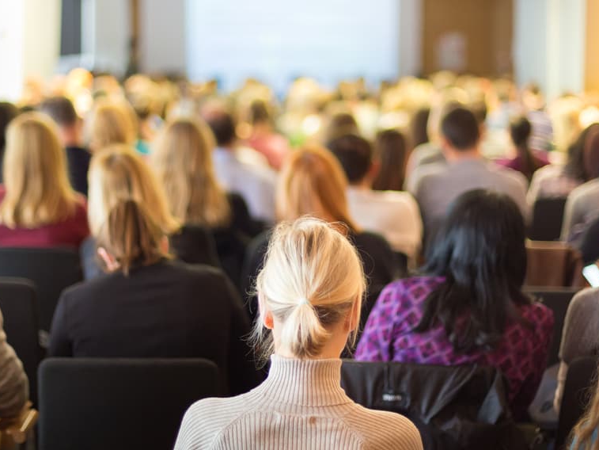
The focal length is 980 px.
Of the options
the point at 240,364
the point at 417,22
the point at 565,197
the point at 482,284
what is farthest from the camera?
the point at 417,22

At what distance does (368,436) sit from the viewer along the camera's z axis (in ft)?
5.72

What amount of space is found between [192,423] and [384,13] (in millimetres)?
20538

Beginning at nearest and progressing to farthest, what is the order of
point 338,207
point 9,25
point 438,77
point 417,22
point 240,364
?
point 240,364, point 338,207, point 9,25, point 438,77, point 417,22

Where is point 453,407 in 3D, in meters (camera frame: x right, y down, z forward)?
(0.38, 0.45, 2.41)

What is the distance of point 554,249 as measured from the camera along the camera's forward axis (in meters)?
4.22

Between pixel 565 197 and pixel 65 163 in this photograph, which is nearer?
pixel 65 163

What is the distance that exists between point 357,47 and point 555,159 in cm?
1372

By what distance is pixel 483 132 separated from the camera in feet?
23.4

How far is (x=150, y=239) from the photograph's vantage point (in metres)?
2.92

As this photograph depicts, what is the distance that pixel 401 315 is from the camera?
2716 mm

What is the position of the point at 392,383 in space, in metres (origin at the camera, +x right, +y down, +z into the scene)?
(0.23, 0.39, 2.42)

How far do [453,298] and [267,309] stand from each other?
989mm

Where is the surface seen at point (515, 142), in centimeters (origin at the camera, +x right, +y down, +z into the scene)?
(157, -60, 711)

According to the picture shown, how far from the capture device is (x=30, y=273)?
163 inches

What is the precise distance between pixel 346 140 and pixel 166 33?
54.5 ft

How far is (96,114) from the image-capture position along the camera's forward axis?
21.0ft

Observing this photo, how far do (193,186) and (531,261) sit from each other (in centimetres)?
181

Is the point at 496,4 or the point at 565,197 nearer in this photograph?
the point at 565,197

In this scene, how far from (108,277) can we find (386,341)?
0.85 meters

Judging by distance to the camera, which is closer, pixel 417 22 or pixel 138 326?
pixel 138 326

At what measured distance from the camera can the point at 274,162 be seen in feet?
28.2

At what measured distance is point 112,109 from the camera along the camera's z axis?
21.0ft
